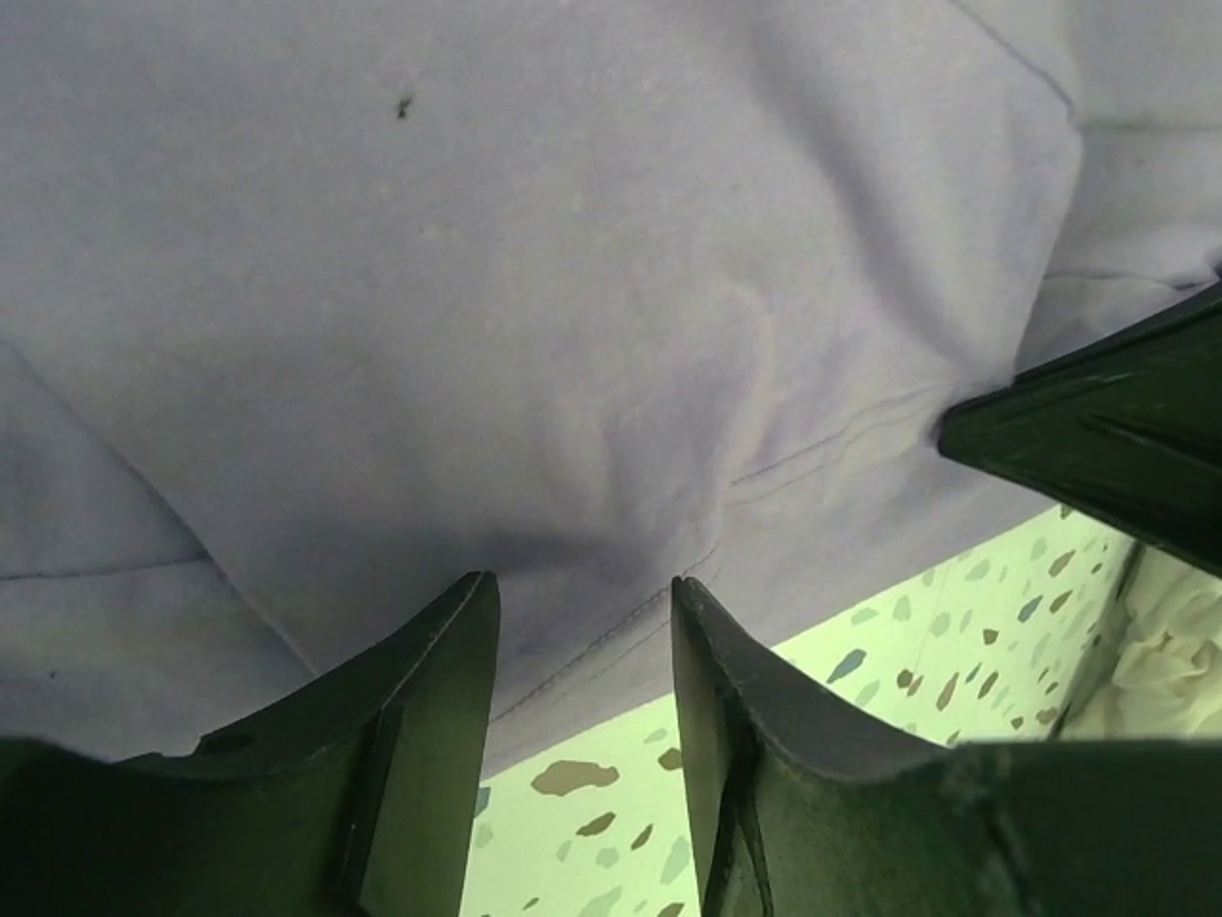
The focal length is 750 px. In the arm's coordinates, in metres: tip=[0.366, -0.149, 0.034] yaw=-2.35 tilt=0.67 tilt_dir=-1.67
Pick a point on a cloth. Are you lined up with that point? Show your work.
Cloth: pixel (587, 300)
Going straight down, the gripper lands at: (539, 545)
Offset right in the picture ≈ 0.013 m
Offset up in the picture ≈ 0.051 m
Picture right, in the arm's axes = (cos(yaw), sin(yaw)) = (cos(-2.35), sin(-2.35)) = (-0.703, -0.711)
Picture up, in the arm's axes = (-sin(yaw), cos(yaw)) = (0.711, -0.703)
Move = offset right × picture right + offset up × picture up = 0.013 × (-0.703, -0.711) + 0.051 × (0.711, -0.703) = (0.027, -0.045) m
New position = tip + move = (0.366, -0.149) + (0.027, -0.045) = (0.393, -0.194) m
Length of the move = √(0.027² + (-0.045)²) = 0.052 m
Lined up (within 0.02 m)? 0.052 ≥ 0.02, so no
